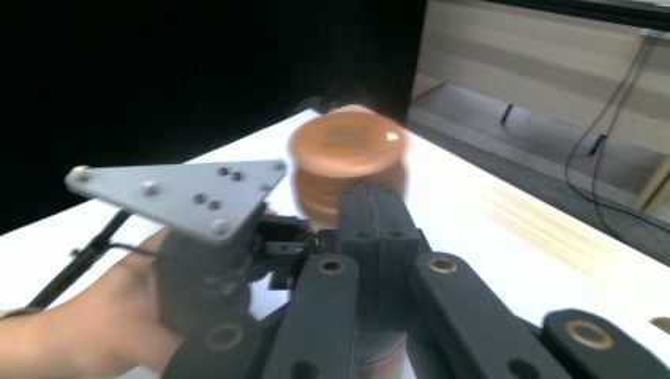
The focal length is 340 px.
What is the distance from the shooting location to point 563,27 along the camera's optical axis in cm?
114.7

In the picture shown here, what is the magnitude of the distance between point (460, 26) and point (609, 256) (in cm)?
129.4

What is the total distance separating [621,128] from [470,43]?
0.633m

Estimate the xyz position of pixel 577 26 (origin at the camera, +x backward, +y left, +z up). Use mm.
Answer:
(-1118, -798, 536)

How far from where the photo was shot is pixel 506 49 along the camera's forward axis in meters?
1.322

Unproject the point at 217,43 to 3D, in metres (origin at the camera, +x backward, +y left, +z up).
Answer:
(-0.861, 0.295, 0.367)

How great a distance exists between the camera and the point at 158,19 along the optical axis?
30.25 inches

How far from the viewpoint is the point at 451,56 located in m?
1.511

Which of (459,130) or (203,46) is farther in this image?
(459,130)

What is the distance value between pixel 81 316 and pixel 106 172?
9.8 centimetres

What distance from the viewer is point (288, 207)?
17.21 inches

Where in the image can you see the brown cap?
[348,155]

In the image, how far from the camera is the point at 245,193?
0.157m

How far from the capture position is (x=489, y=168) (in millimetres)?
1540

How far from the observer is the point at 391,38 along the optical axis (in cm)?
113.8

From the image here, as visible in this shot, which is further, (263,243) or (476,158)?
(476,158)

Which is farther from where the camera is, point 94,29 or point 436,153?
point 94,29

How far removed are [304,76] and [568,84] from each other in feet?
3.117
